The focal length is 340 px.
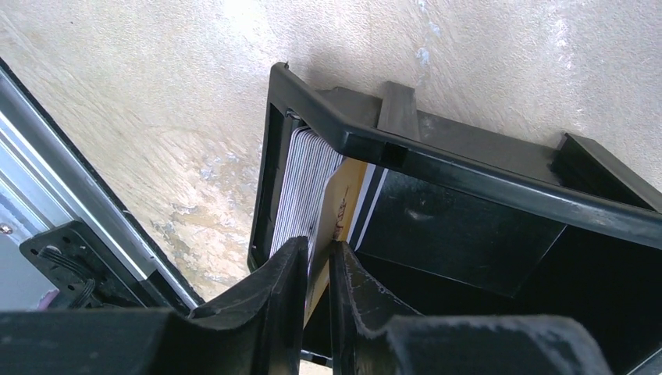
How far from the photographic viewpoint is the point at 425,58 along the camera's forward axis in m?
0.16

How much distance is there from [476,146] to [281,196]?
3.42 inches

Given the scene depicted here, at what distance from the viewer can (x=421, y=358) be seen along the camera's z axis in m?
0.03

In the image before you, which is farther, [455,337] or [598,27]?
[598,27]

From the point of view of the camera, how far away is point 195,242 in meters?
0.25

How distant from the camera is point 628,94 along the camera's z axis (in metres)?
0.15

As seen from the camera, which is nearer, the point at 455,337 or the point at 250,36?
the point at 455,337

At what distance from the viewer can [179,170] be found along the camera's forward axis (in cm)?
21.6

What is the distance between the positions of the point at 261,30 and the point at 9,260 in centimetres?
29.9

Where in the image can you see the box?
(468, 169)

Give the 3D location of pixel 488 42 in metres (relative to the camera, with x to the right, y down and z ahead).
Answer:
(0.069, -0.067, 0.150)

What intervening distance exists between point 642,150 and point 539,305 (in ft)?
0.31

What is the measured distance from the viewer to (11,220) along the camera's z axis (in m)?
0.26

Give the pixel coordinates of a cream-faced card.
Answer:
[340,207]

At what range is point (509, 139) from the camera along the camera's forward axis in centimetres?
16.5

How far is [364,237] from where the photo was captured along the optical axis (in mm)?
208

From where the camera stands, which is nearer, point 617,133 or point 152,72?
point 617,133

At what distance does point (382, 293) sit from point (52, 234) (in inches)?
11.35

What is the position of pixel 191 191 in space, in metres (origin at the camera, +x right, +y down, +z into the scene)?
(-0.097, 0.001, 0.223)

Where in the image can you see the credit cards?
[300,184]
